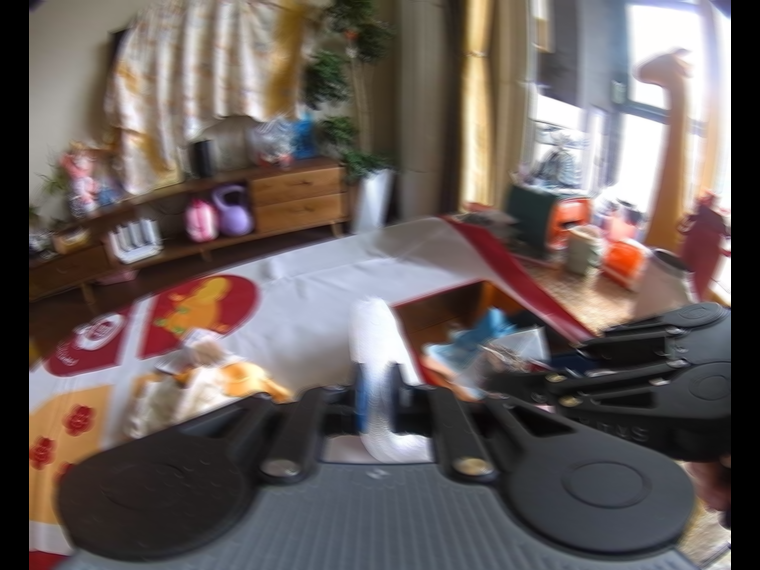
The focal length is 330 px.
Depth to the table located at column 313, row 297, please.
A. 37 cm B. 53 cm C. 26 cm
B. 53 cm
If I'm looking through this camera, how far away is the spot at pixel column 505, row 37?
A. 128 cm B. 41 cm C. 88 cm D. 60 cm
A. 128 cm
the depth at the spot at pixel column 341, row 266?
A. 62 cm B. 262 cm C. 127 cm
A. 62 cm
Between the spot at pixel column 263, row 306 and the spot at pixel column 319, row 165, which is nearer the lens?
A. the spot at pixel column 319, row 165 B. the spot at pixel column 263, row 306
B. the spot at pixel column 263, row 306
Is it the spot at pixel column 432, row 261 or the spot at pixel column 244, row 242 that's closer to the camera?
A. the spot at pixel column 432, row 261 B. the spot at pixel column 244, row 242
A. the spot at pixel column 432, row 261
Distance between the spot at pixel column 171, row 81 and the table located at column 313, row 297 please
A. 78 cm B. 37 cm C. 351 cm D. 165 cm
D. 165 cm
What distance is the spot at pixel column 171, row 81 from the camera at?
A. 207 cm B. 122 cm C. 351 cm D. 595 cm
B. 122 cm
